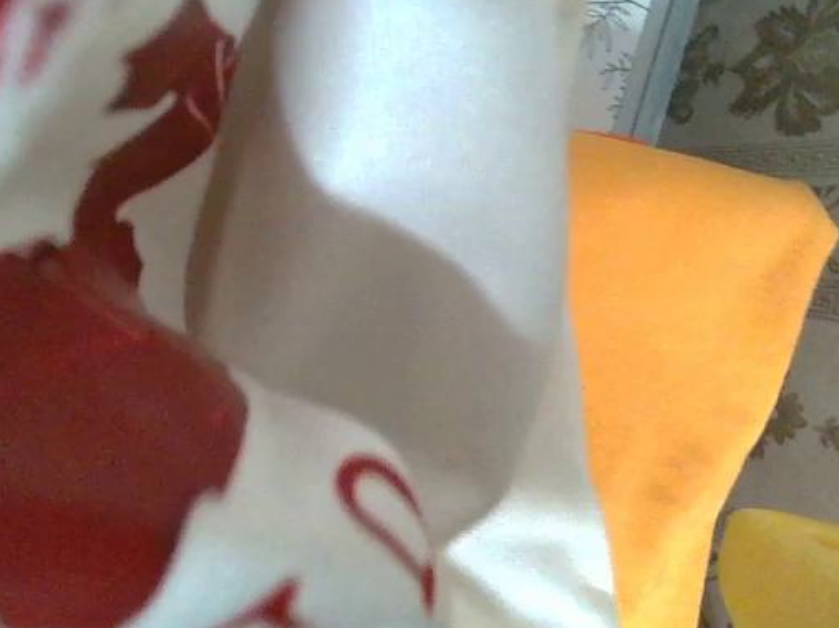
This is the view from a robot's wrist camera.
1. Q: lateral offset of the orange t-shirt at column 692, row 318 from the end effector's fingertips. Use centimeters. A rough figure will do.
Right by 8 centimeters
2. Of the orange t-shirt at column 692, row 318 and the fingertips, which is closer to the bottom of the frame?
The fingertips
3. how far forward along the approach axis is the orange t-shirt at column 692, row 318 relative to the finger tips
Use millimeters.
81 millimeters
